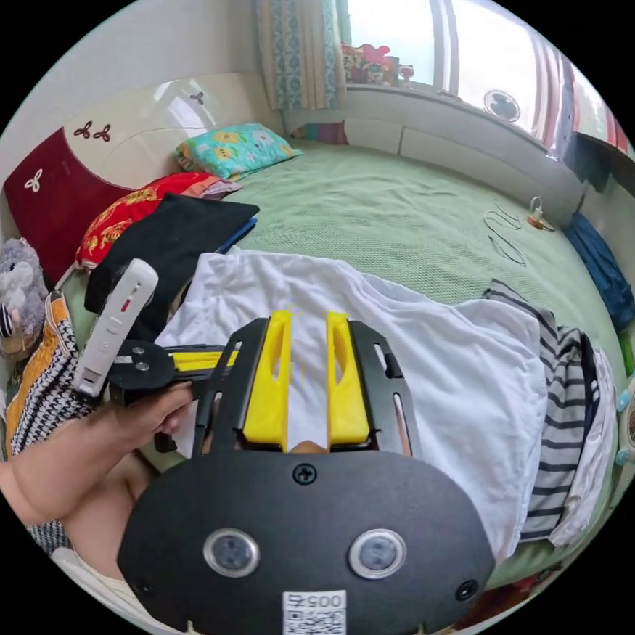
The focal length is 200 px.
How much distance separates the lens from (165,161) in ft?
1.72

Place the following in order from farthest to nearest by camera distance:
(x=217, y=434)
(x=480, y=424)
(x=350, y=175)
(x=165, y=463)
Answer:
(x=350, y=175) > (x=165, y=463) > (x=480, y=424) > (x=217, y=434)

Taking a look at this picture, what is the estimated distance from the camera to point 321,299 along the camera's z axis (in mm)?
271

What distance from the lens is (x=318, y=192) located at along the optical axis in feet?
1.68

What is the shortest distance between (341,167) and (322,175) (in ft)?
0.47

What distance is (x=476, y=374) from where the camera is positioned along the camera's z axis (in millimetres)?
182

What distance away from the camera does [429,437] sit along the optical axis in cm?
16.2

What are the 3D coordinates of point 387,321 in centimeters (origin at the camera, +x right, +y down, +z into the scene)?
(8.7, 0.5, 24.5)

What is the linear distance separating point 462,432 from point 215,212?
0.52 meters

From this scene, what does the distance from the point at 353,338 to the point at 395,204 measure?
1.707 feet

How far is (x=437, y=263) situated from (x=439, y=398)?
251 mm

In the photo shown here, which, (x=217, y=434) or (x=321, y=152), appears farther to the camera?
(x=321, y=152)

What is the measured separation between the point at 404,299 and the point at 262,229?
0.32 metres

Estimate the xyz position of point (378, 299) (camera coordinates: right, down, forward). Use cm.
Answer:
(8.5, -2.5, 27.4)

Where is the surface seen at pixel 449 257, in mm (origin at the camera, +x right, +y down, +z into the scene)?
(259, -118, 340)

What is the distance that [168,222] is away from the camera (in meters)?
0.31

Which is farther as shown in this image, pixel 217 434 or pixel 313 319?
pixel 313 319

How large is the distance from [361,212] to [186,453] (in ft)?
1.76

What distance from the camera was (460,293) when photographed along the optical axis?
0.29 meters

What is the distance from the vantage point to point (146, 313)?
22.0 cm

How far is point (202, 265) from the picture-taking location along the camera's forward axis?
0.27 metres

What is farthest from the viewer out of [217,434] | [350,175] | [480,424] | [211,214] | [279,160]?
[279,160]
